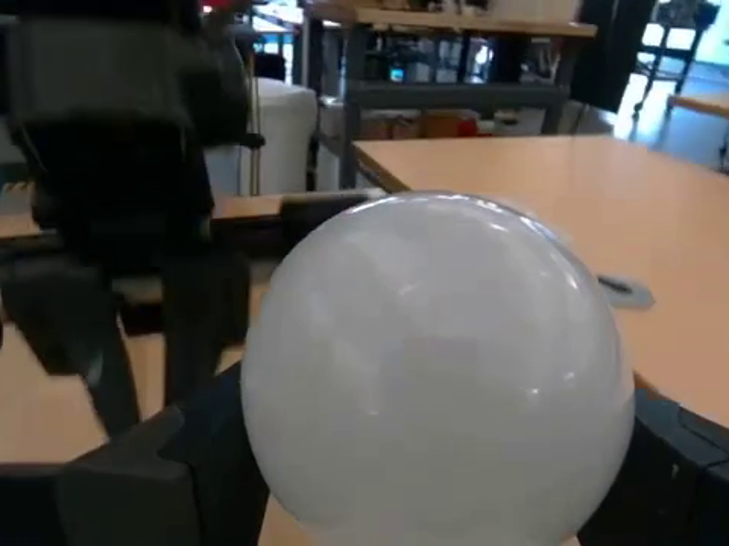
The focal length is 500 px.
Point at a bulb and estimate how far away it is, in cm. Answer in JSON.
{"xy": [438, 379], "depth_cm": 6.6}
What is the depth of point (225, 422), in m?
0.07
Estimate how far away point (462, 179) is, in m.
0.88
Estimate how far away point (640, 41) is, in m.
4.62
